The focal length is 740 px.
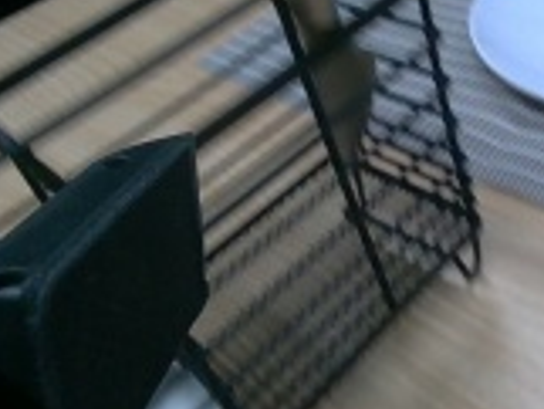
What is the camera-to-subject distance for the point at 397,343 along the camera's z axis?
266 millimetres

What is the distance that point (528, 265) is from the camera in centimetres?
26.9

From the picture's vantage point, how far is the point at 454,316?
0.871 feet

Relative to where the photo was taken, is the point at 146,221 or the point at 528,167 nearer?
the point at 146,221

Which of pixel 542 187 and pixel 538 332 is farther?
pixel 542 187

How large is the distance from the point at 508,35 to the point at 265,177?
0.481 feet

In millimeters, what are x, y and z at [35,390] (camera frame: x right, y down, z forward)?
(-20, 16, 70)

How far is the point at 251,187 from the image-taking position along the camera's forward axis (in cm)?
35.7

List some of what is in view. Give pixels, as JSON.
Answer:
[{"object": "black wire basket", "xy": [268, 245]}]

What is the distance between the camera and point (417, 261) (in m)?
0.29

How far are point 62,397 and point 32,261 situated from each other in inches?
0.48

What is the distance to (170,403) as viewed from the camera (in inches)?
10.97

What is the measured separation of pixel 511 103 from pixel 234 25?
0.22m

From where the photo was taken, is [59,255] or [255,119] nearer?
[59,255]

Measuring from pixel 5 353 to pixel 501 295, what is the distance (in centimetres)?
22.4

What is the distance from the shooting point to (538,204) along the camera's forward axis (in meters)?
0.29

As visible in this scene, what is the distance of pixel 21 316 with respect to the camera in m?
0.07

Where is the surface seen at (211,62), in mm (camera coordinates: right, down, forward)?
(-35, -88, 465)
